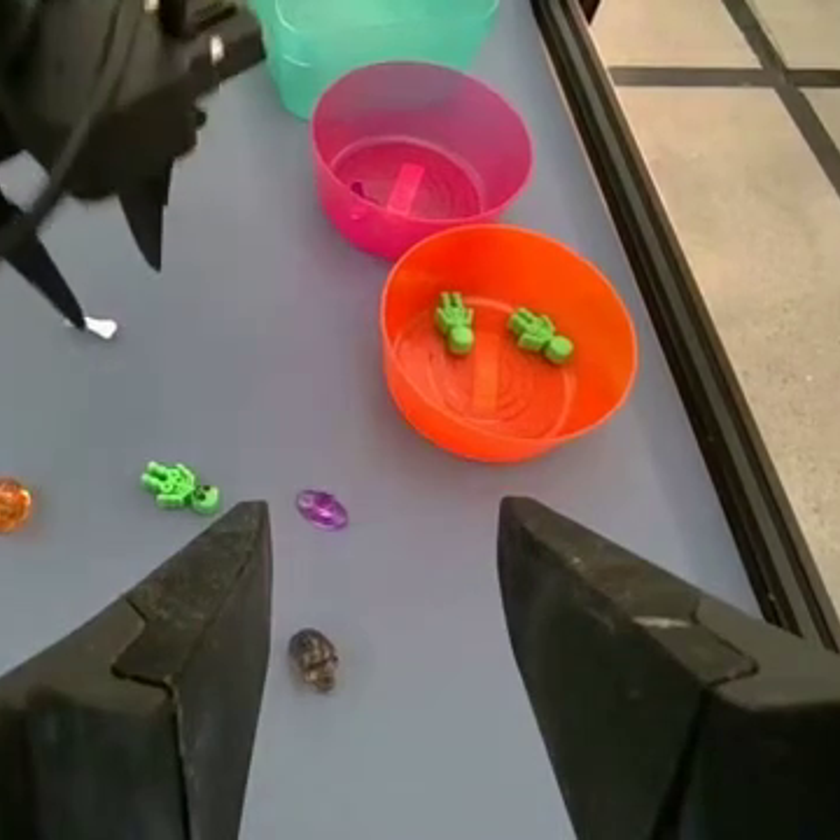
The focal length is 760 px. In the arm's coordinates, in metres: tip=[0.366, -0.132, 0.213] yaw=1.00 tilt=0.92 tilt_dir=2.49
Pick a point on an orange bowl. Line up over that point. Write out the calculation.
Orange bowl: at (505, 339)
Spot straight below the gripper: (282, 758)
Offset right in the image ≈ 0.109 m
Offset up in the image ≈ 0.197 m
Image right, in the arm's axes = (cos(yaw), sin(yaw)) = (cos(1.00), sin(1.00)) = (0.540, 0.841)
Image up, in the arm's axes = (-sin(yaw), cos(yaw)) = (-0.841, 0.540)
Move = offset right × image right + offset up × image up = 0.109 × (0.540, 0.841) + 0.197 × (-0.841, 0.540) = (-0.107, 0.198) m
New position = tip + move = (0.366, -0.132) + (-0.107, 0.198) = (0.259, 0.066) m
Distance to move = √((-0.107)² + 0.198²) = 0.225 m
Lined up before moving (within 0.02 m)? 0.225 ≥ 0.02, so no
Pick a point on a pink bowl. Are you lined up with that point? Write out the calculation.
Pink bowl: at (423, 150)
Spot straight below the gripper: (282, 758)
Offset right in the image ≈ 0.074 m
Offset up in the image ≈ 0.328 m
Image right, in the arm's axes = (cos(yaw), sin(yaw)) = (cos(1.00), sin(1.00)) = (0.540, 0.841)
Image up, in the arm's axes = (-sin(yaw), cos(yaw)) = (-0.841, 0.540)
Move = offset right × image right + offset up × image up = 0.074 × (0.540, 0.841) + 0.328 × (-0.841, 0.540) = (-0.236, 0.239) m
New position = tip + move = (0.366, -0.132) + (-0.236, 0.239) = (0.130, 0.107) m
Distance to move = √((-0.236)² + 0.239²) = 0.336 m
Lined up (within 0.02 m)? 0.336 ≥ 0.02, so no
